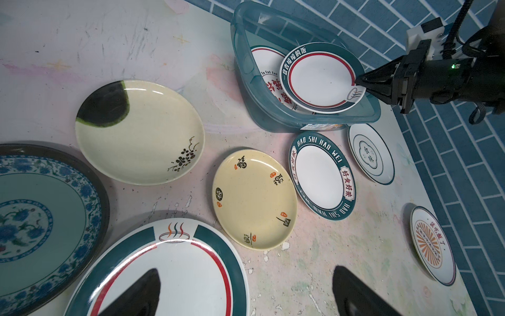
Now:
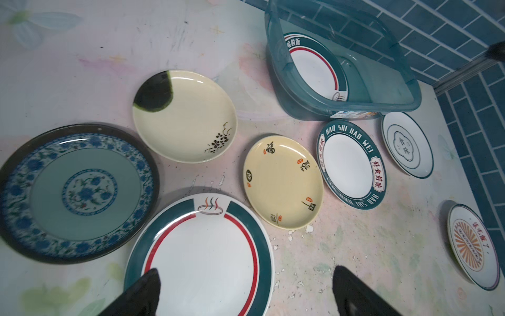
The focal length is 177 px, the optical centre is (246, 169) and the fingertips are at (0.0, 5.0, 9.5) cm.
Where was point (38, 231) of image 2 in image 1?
out of view
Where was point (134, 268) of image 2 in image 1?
out of view
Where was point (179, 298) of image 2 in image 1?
out of view
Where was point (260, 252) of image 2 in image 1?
[233, 279]
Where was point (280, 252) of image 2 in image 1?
[255, 275]
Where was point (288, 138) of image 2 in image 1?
[260, 152]
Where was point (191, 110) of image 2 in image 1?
[151, 125]
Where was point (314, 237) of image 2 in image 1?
[291, 254]
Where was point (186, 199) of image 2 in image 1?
[145, 228]
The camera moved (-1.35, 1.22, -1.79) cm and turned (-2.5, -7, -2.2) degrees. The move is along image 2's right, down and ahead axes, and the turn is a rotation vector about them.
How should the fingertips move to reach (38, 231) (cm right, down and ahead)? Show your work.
In image 1: out of view, so can't triangulate
Estimated depth ≈ 18.4 cm
Right of the camera ≈ -21.9 cm
Down from the camera ≈ 6.0 cm
Offset = (right, down, depth) − fingertips = (-21.9, 6.0, 18.4) − (0.0, 5.0, 9.5) = (-21.9, 1.0, 8.9) cm
Between the fingers? no
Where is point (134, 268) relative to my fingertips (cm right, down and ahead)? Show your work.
In image 1: out of view, so can't triangulate
Estimated depth ≈ 19.9 cm
Right of the camera ≈ -12.7 cm
Down from the camera ≈ 10.4 cm
Offset = (right, down, depth) − fingertips = (-12.7, 10.4, 19.9) − (0.0, 5.0, 9.5) = (-12.7, 5.4, 10.4) cm
Between the fingers? no
